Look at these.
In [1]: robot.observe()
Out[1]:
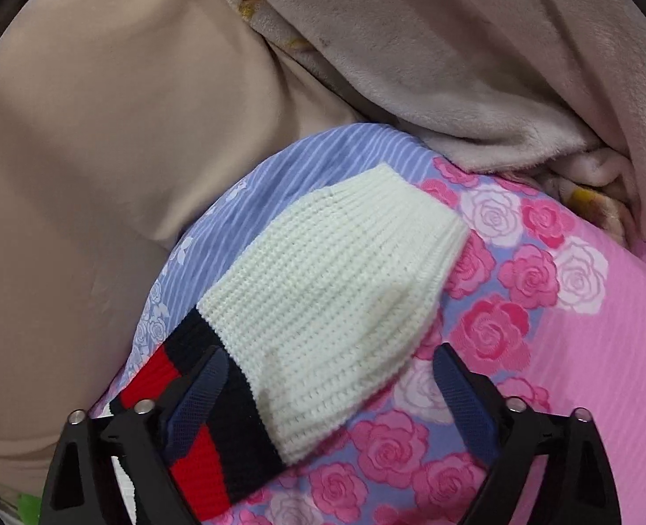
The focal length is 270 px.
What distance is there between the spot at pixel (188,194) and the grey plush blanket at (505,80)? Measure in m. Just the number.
0.223
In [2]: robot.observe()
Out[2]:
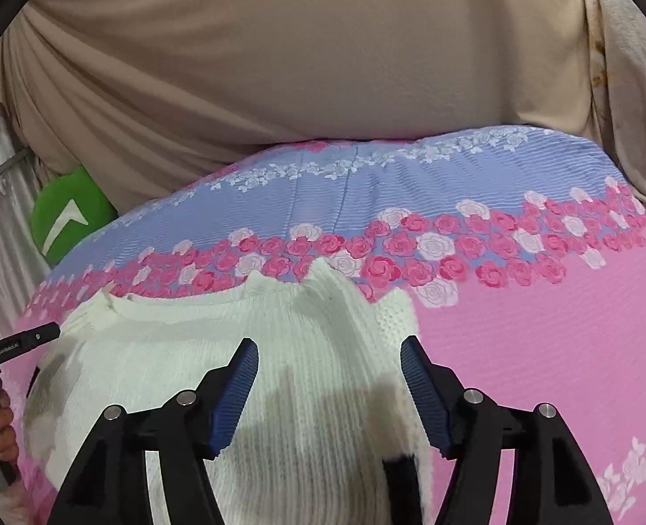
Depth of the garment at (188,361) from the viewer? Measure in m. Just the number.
0.173
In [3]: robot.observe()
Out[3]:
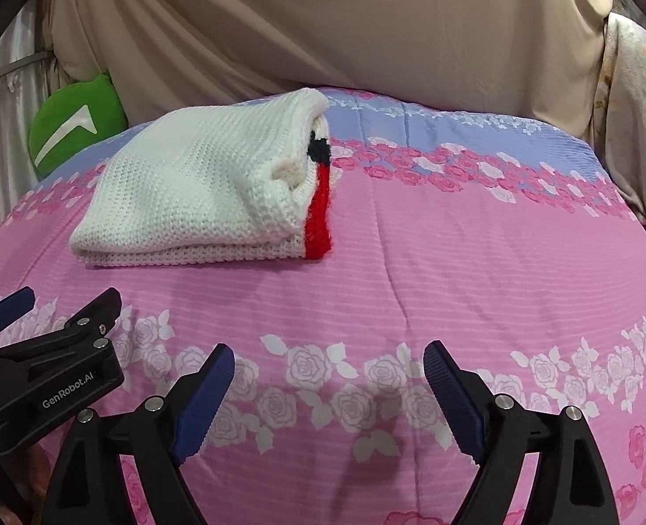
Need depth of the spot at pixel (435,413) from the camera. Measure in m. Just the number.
0.108
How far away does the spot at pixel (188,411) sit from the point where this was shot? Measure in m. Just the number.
0.064
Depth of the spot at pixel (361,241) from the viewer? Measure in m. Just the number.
0.192
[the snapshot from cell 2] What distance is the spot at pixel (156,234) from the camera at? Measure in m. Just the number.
0.414
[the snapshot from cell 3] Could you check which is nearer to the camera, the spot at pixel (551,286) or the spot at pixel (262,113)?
spot at pixel (551,286)
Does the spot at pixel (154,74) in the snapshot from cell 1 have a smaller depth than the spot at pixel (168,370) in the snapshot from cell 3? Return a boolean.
False
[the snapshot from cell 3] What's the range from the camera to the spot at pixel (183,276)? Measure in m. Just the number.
0.171
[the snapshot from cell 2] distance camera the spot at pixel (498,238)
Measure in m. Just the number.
0.233
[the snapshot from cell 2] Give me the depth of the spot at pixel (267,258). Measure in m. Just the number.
0.295
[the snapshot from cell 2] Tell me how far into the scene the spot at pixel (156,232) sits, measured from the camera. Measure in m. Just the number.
0.418
